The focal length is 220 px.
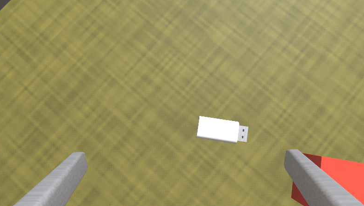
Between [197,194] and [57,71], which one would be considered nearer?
[197,194]

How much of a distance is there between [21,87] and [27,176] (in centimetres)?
8.7

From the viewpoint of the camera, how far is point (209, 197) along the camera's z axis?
20.3cm

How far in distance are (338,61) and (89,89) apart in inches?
9.69

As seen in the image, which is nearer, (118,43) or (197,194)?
(197,194)

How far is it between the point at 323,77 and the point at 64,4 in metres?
0.273

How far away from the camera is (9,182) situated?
211 mm

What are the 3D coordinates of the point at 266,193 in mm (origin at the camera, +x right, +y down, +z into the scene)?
(76, 82, 201)

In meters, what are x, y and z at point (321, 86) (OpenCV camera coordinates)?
(0.134, -0.016, 0.213)

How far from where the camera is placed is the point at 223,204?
0.202 meters

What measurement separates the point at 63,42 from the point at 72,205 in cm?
15.9

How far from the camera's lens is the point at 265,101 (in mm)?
213

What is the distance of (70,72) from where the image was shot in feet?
0.733

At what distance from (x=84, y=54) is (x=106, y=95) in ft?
0.162

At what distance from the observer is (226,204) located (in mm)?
201

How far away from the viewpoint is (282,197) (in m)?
0.201

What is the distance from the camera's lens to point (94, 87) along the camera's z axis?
220 mm

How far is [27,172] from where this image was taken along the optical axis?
0.212m

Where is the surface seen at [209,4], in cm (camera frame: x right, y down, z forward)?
(2.8, -10.2, 22.8)

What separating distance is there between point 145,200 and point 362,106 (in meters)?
0.221
